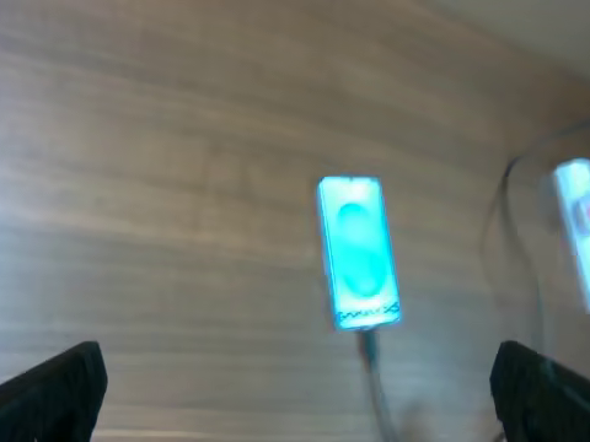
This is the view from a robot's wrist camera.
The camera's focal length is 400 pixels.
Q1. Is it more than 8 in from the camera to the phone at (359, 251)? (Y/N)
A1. Y

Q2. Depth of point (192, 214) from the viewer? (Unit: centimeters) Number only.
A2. 34

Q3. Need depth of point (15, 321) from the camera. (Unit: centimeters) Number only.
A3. 27

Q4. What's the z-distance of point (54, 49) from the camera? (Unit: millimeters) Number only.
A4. 337

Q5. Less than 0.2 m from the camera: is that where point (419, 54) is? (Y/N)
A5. N

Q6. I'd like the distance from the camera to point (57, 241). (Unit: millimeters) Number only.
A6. 298

